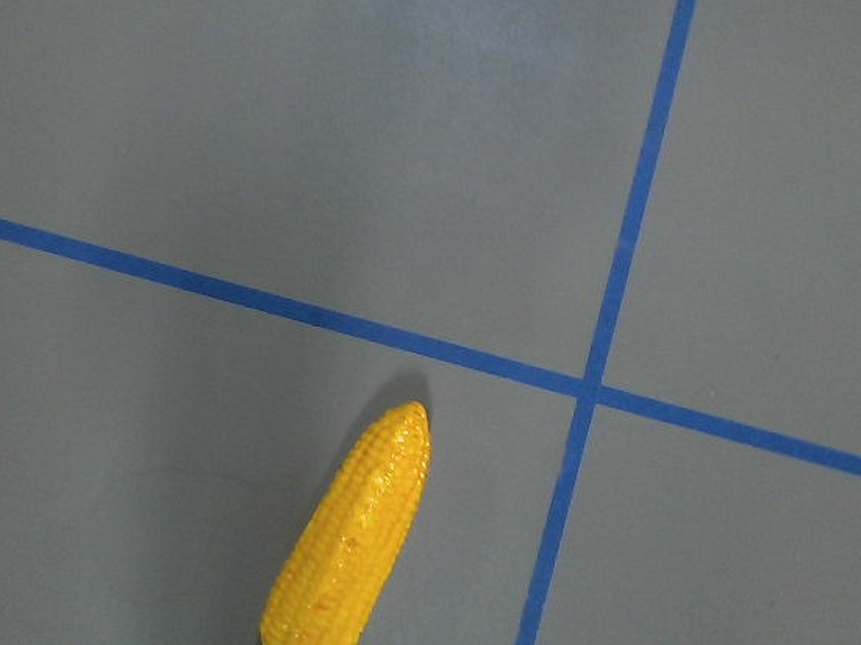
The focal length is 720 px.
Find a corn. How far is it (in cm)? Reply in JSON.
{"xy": [330, 583], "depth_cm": 32.4}
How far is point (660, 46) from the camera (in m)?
0.39
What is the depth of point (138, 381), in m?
0.37
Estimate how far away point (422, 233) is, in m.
0.38
